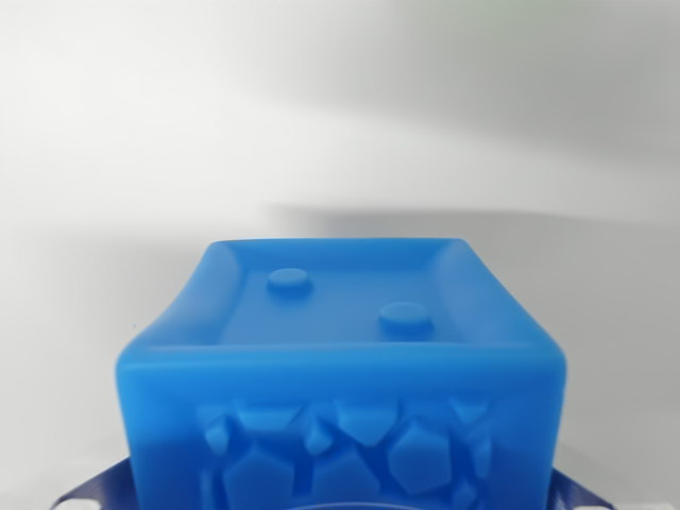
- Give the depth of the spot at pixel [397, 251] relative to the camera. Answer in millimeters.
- 106 mm
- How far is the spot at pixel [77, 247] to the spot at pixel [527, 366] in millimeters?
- 121 mm
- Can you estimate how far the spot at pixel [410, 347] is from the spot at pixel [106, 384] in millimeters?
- 118 mm
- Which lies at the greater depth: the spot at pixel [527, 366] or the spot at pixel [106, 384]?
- the spot at pixel [106, 384]
